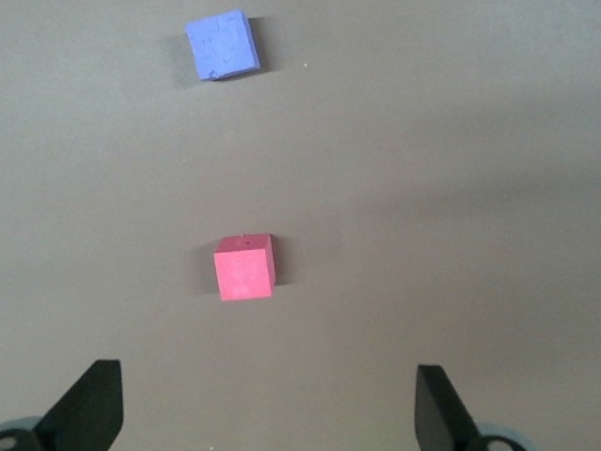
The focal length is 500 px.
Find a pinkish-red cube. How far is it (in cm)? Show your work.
Pixel: (243, 262)
Endpoints: (241, 236), (247, 298)
Size in the image = sqrt((247 - 241)**2 + (298 - 236)**2) = 62 px
Real size ~ 7.3 cm
Depth = focal length * real size / size in the image = 500 * 7.3 / 62 = 58.9 cm
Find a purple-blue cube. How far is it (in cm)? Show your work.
Pixel: (221, 38)
Endpoints: (214, 15), (230, 75)
Size in the image = sqrt((230 - 214)**2 + (75 - 15)**2) = 62 px
Real size ~ 6.2 cm
Depth = focal length * real size / size in the image = 500 * 6.2 / 62 = 50.0 cm
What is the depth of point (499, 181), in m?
0.598
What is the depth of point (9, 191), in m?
0.617
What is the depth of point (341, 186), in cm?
60.5
